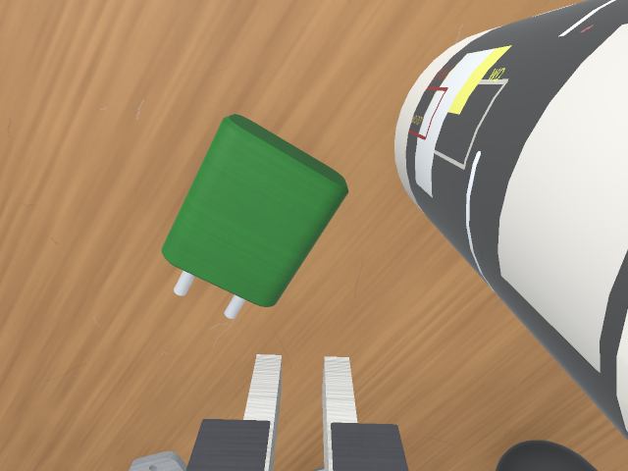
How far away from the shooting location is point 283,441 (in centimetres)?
16.9

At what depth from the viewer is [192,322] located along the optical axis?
0.463ft

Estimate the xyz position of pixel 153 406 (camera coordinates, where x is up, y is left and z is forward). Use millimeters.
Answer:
(-76, 71, 159)

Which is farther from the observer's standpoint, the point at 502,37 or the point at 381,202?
the point at 381,202

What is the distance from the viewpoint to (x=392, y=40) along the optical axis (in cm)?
10.4

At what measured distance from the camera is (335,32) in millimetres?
103

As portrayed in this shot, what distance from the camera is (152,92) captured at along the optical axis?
4.26 inches

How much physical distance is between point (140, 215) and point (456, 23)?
4.58 inches

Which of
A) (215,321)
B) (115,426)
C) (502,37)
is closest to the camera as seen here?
(502,37)

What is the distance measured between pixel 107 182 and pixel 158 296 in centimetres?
4.6

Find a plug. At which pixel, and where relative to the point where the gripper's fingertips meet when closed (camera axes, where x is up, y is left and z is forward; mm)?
(251, 215), offset (55, 14, -27)

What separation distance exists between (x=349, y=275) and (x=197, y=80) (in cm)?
8.3

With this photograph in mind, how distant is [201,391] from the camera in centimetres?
15.5

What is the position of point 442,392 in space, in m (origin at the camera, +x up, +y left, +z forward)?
(-0.070, -0.057, 0.158)

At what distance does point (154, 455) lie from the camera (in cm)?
17.0

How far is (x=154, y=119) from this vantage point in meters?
0.111

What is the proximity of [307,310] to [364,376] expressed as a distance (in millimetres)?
42

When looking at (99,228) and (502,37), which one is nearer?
(502,37)
